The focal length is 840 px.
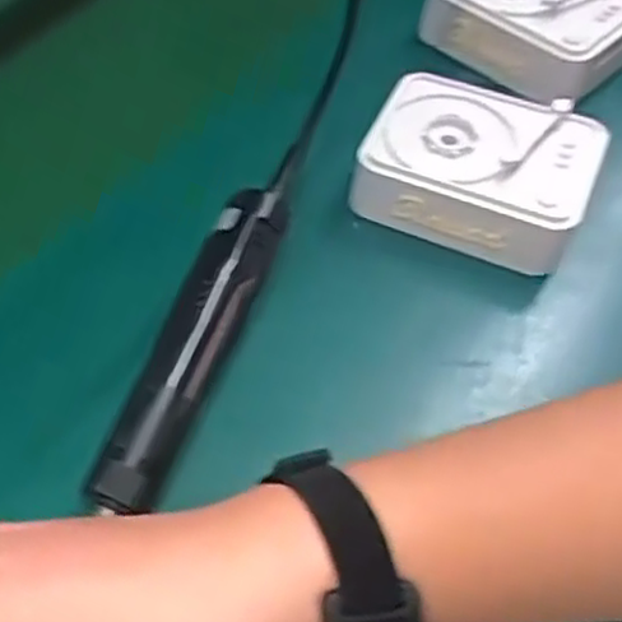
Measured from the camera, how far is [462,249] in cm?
52.1

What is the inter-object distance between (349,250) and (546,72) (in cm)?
19.3

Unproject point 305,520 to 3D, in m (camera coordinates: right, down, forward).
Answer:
(-0.003, 0.070, 0.286)

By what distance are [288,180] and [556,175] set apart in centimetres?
14.8

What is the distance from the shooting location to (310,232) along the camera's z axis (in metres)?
0.50

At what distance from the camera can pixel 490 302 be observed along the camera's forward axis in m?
0.51

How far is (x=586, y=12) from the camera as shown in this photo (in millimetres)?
596

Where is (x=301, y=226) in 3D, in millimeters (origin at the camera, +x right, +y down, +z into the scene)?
(-7, -49, 498)

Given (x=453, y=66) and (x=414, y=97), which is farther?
(x=453, y=66)

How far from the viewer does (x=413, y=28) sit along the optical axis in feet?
2.16

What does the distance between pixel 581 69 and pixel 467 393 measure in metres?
0.25

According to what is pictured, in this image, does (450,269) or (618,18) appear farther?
(618,18)

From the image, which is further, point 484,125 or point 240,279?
point 484,125

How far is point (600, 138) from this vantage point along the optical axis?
52.5cm

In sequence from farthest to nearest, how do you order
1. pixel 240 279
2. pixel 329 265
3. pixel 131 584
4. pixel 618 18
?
1. pixel 618 18
2. pixel 329 265
3. pixel 240 279
4. pixel 131 584

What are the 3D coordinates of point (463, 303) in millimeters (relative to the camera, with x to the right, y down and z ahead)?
(85, -4, 510)

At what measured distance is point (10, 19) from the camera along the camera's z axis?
27.31 inches

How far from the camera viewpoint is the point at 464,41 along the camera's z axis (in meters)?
0.61

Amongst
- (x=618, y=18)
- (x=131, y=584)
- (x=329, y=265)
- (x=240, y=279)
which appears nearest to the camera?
(x=131, y=584)

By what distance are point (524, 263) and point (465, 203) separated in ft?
0.17

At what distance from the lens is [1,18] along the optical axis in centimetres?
68.7

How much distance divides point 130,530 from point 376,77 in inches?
14.33

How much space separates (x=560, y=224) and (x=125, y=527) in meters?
0.30
